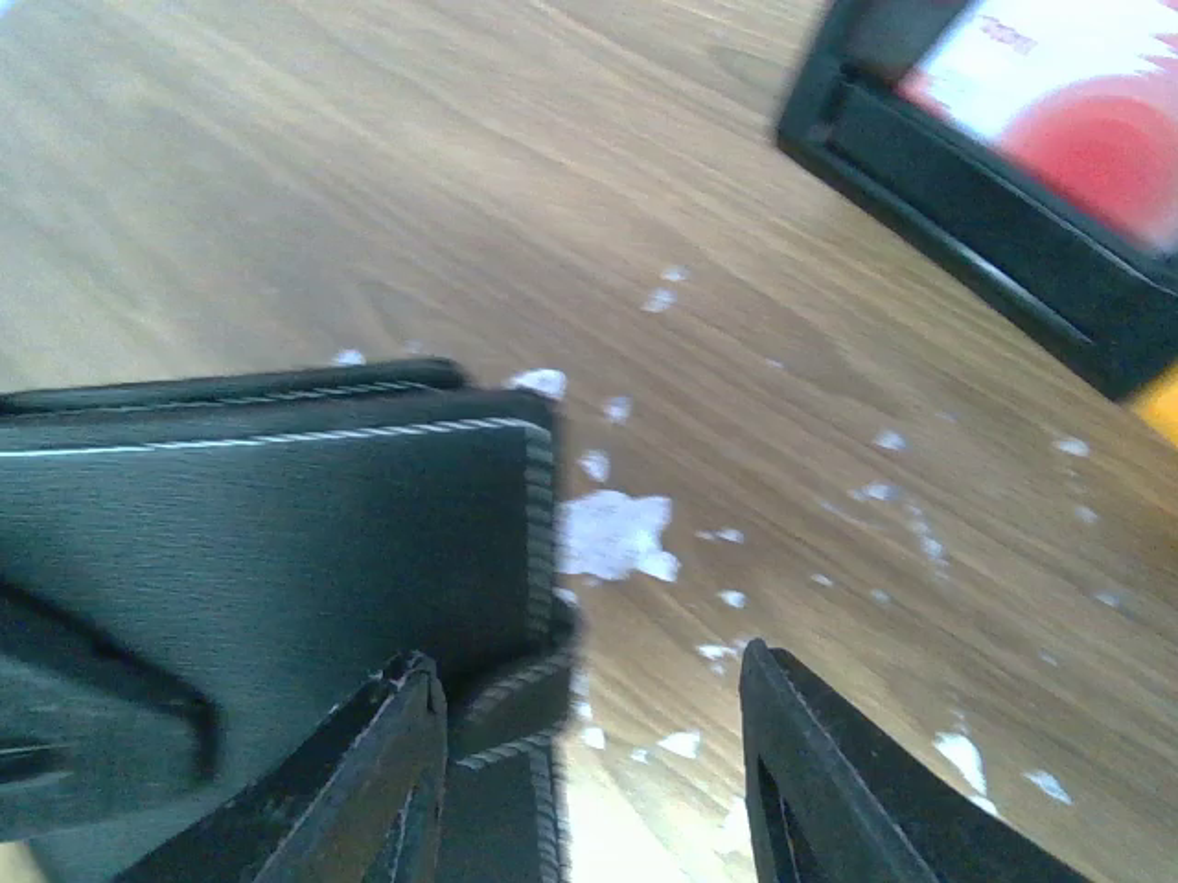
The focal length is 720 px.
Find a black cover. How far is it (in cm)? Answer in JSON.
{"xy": [260, 538], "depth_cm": 8.4}
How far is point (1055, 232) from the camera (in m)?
0.167
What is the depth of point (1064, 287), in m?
0.168
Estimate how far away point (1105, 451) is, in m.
0.189
